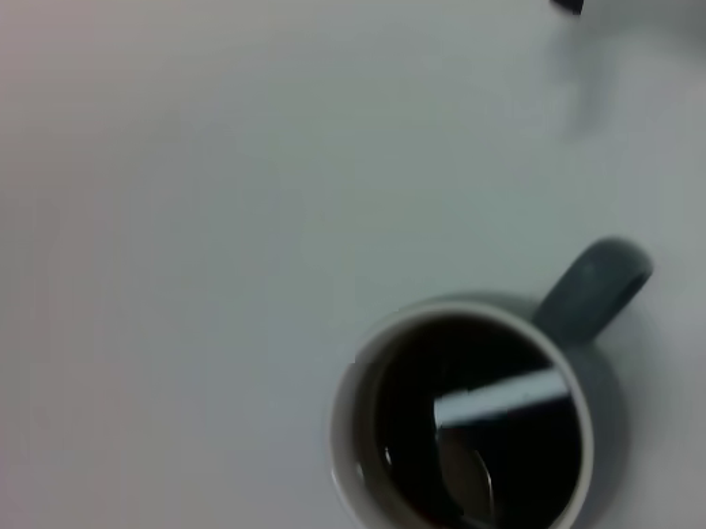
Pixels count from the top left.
The range from the camera to the spot at pixel (388,263) is 33.7 centimeters.
The camera depth at the spot at pixel (298,376) is 34.7 centimeters.
The estimated depth of the spot at pixel (143,291) from the camera is 37.7 centimeters.
